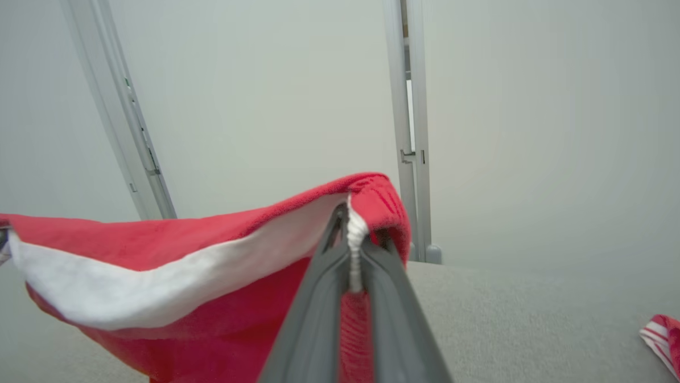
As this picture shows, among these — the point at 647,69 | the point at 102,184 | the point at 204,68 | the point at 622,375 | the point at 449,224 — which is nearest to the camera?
the point at 622,375

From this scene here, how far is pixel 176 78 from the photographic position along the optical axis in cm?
96.3

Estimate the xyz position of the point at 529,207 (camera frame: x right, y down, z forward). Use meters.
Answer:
(0.422, 0.036, 0.613)

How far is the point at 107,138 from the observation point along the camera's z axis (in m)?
1.09

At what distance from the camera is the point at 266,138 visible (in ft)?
2.91

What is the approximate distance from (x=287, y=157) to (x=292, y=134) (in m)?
0.08

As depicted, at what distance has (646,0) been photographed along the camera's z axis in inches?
17.19

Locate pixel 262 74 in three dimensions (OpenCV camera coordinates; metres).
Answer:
(-0.226, -0.341, 0.815)

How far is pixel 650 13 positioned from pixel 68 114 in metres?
1.60

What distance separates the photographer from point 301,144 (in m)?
0.84

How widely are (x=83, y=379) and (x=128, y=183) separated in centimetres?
100.0

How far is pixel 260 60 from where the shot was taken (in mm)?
801

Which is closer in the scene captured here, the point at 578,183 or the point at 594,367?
the point at 594,367

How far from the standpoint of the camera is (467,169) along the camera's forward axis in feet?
2.13

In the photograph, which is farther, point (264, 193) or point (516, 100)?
point (264, 193)

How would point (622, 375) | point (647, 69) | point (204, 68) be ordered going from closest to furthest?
point (622, 375), point (647, 69), point (204, 68)

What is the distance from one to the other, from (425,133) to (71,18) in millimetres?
1327

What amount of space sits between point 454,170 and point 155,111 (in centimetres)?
109.6

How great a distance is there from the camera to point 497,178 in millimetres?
625

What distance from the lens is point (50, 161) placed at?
2.963ft

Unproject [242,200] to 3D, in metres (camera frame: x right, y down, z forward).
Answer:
(-0.353, 0.032, 1.028)

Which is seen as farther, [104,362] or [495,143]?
[495,143]

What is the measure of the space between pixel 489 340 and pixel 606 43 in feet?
1.85
